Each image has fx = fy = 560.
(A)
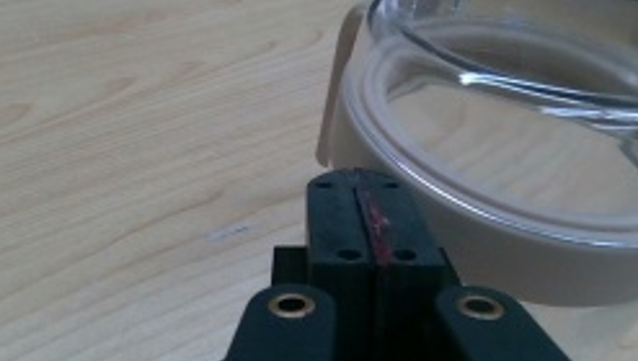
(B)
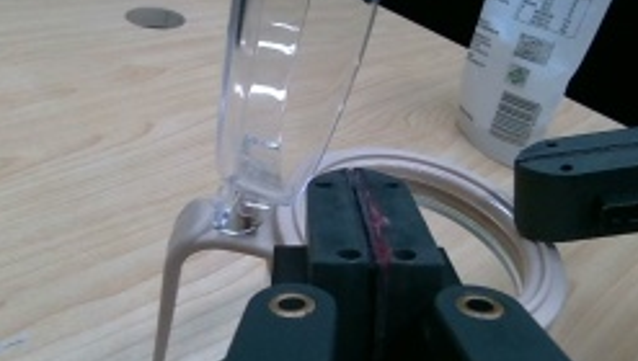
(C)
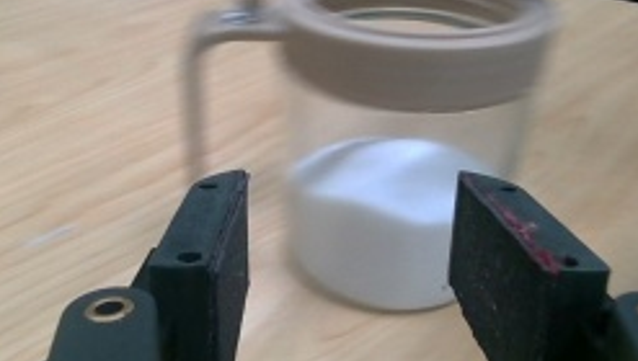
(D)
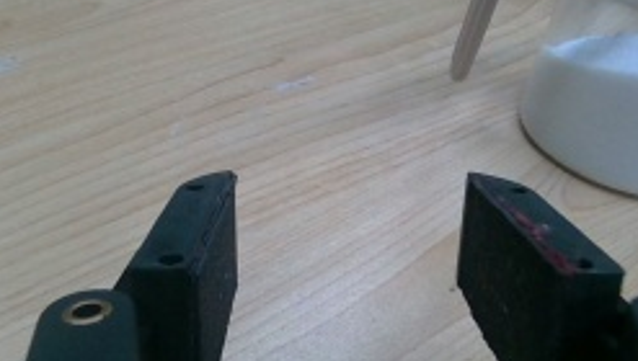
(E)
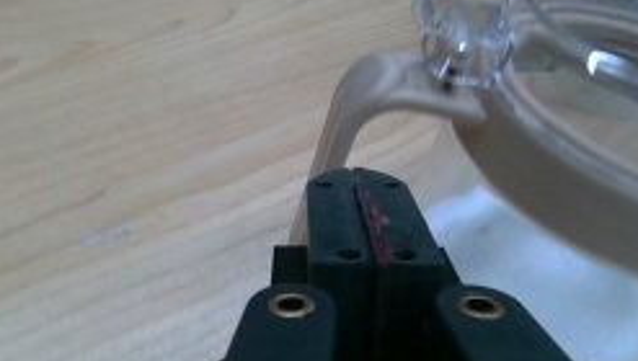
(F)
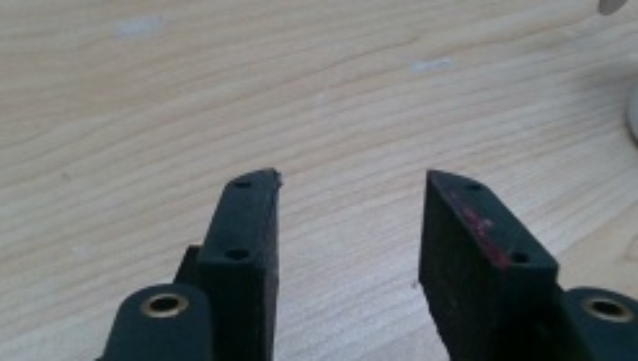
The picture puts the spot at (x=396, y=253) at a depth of 164 millimetres.
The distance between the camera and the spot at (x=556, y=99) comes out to 228 millimetres.
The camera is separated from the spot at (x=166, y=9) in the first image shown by 334 millimetres.
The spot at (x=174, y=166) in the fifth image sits 214 millimetres from the camera.
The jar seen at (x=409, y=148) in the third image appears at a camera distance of 153 millimetres.
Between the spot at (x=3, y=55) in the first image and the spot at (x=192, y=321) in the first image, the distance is 191 millimetres.
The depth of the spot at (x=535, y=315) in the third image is 74 millimetres.
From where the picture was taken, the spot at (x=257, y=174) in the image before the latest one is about 219 millimetres away.
